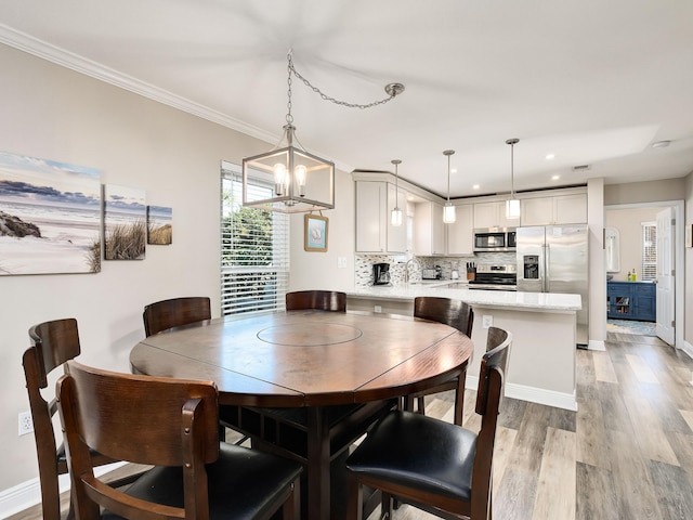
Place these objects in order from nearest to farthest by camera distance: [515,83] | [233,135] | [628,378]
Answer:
[515,83] → [233,135] → [628,378]

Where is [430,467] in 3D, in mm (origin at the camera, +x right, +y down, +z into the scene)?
(266, 658, 1091)

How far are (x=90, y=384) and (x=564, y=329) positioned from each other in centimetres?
316

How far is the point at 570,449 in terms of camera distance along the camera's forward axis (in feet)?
7.33

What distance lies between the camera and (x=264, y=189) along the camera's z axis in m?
2.36

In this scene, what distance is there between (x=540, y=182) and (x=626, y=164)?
104 cm

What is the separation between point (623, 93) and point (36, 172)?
365 centimetres

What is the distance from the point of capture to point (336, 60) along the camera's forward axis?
197 cm

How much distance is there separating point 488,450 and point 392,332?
87 cm

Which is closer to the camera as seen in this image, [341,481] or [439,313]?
[341,481]

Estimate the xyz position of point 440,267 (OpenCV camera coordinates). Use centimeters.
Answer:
(181, 14, 664)

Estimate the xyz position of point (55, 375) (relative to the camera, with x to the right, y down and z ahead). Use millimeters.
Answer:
(-1634, 648, 1931)

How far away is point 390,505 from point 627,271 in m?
8.31

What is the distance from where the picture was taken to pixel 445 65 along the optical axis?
203cm

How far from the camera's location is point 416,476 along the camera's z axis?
1.06 m

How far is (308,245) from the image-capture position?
3592 millimetres

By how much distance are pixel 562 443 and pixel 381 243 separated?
2.82 m

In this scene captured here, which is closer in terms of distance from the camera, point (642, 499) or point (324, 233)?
point (642, 499)

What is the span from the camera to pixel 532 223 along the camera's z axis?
5402mm

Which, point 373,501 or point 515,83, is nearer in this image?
point 373,501

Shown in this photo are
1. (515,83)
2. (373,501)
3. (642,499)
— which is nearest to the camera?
(373,501)

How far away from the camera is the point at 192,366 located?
1212 mm

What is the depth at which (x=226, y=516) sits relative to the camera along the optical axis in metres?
0.89
